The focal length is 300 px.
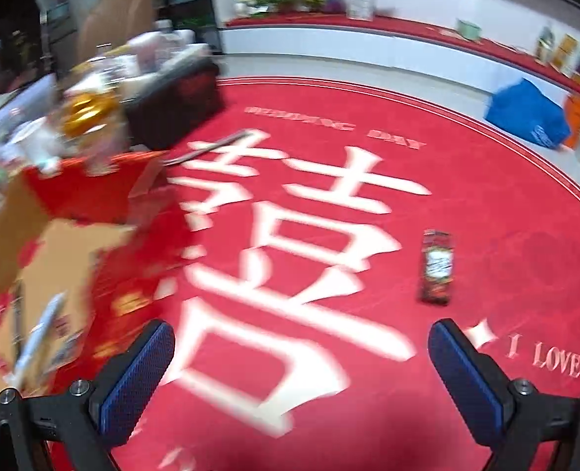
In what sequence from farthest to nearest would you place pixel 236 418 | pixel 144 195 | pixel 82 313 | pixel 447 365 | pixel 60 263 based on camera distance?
1. pixel 60 263
2. pixel 82 313
3. pixel 144 195
4. pixel 236 418
5. pixel 447 365

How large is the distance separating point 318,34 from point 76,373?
1.754 m

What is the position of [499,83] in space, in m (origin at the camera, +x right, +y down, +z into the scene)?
(1.027, -0.759, 1.092)

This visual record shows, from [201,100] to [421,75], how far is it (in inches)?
54.69

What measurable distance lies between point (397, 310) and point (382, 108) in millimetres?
306

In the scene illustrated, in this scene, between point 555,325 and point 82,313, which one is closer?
point 555,325

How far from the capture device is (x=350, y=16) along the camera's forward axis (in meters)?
1.313

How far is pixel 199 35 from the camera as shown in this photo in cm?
175.4

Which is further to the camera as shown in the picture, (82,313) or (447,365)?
(82,313)

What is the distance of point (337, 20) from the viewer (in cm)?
132.9

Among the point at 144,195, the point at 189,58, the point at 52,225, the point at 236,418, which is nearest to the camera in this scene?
the point at 236,418

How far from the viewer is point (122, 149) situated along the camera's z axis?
353 mm

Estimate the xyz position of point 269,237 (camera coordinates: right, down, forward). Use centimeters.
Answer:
(-1.8, 0.2, 26.3)

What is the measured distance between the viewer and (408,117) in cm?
37.3

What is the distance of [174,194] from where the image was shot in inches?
9.10

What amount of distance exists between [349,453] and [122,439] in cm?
14.3

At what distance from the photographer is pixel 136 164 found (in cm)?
21.8

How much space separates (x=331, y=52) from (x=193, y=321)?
167.3 cm

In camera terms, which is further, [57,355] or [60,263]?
[60,263]

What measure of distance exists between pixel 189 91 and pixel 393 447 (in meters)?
0.435

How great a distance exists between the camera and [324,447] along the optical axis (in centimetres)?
15.4

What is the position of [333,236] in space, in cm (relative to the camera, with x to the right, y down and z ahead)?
(3.7, 0.1, 25.6)

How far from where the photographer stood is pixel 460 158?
1.017 feet
